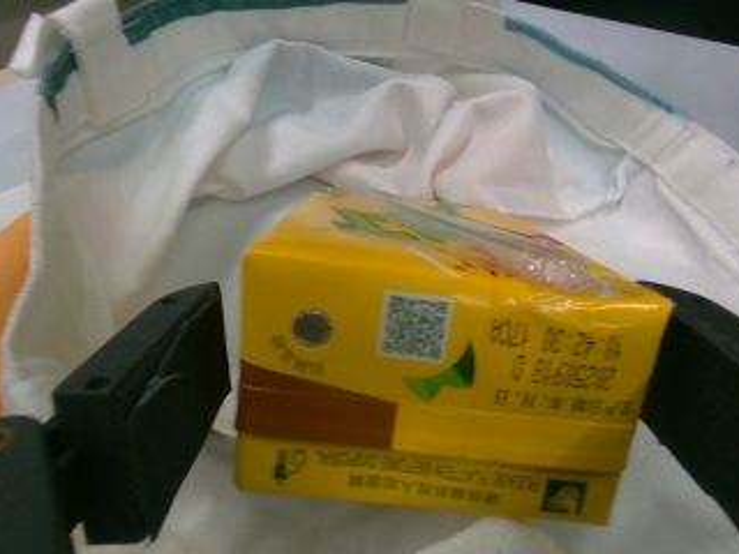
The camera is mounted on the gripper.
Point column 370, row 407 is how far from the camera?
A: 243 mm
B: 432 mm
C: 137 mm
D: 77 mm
D
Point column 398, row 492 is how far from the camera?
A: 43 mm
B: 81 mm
B
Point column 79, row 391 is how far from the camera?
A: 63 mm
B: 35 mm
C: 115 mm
A
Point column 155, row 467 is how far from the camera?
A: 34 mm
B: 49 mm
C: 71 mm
C
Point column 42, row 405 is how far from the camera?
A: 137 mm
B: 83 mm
B
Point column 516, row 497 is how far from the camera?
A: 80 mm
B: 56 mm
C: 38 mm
A
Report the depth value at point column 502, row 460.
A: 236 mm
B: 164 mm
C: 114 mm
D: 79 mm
D
